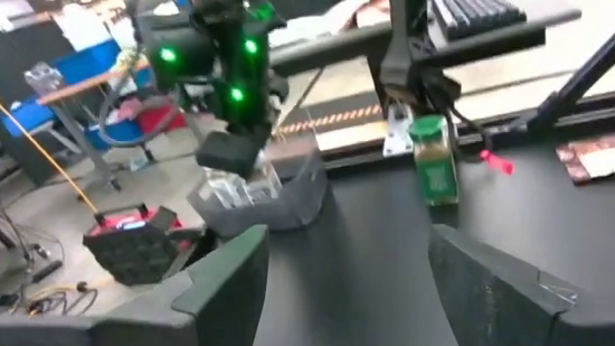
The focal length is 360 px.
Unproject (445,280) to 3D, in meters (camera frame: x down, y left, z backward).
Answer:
(0.028, -0.036, -0.093)

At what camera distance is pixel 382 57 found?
2.816 feet

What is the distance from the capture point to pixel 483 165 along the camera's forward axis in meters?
0.489

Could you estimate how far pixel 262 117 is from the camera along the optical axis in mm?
435

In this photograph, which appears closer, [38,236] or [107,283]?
[107,283]

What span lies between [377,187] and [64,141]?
12.461 ft

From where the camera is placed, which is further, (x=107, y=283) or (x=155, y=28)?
(x=107, y=283)

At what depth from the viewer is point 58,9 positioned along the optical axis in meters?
4.615

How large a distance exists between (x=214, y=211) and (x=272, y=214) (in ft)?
0.308

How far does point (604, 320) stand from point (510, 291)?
1.6 centimetres

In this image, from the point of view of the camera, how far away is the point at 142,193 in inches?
129.64

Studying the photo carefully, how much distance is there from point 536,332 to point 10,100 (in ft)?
17.381

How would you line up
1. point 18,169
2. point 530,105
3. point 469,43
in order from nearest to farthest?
point 530,105, point 469,43, point 18,169

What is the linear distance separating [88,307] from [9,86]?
334.3cm

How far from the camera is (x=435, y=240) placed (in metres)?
0.100

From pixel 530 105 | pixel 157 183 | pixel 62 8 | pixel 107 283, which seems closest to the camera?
pixel 530 105

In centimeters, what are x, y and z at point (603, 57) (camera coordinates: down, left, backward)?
(-14.0, -36.0, -42.7)

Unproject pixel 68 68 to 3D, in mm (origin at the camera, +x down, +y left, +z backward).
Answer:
(-825, 1891, -2902)

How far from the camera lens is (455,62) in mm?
785

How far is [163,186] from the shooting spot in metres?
3.241

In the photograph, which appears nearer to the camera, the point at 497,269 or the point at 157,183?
the point at 497,269

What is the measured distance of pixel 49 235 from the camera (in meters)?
3.275

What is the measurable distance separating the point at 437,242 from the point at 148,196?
3.388 m
